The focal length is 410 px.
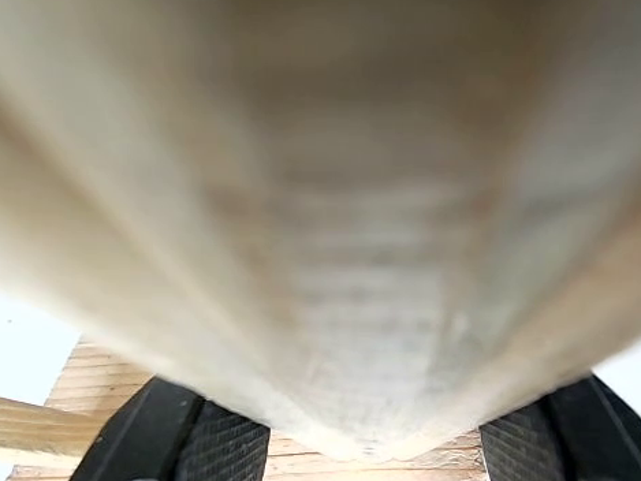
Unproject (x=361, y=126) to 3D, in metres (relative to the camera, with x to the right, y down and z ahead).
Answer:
(0.004, -0.010, 0.038)

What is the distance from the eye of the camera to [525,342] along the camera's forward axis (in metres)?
0.05

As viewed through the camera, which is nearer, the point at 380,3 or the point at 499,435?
the point at 380,3

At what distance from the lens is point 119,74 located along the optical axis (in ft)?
0.13

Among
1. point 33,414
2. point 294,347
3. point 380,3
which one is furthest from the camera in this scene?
point 33,414

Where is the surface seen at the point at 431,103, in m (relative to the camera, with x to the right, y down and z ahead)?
(0.010, -0.012, 0.037)

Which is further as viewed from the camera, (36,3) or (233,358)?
(233,358)

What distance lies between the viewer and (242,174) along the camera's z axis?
0.04m

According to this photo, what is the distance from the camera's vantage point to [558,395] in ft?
0.18

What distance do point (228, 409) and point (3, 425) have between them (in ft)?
0.44

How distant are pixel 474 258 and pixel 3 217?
1.98 inches

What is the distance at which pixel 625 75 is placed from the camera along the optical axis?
35 mm

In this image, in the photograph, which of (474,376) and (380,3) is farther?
(474,376)

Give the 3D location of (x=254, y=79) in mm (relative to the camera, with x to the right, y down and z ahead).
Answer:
(-5, -14, 37)

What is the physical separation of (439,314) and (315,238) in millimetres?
19

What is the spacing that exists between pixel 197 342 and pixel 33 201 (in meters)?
0.02

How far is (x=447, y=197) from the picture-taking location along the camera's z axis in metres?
0.04

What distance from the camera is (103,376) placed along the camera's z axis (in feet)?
0.63

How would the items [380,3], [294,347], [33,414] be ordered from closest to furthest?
[380,3] < [294,347] < [33,414]

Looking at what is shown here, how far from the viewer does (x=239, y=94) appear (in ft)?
0.12

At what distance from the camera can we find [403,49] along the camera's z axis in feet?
0.12

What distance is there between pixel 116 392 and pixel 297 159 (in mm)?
185
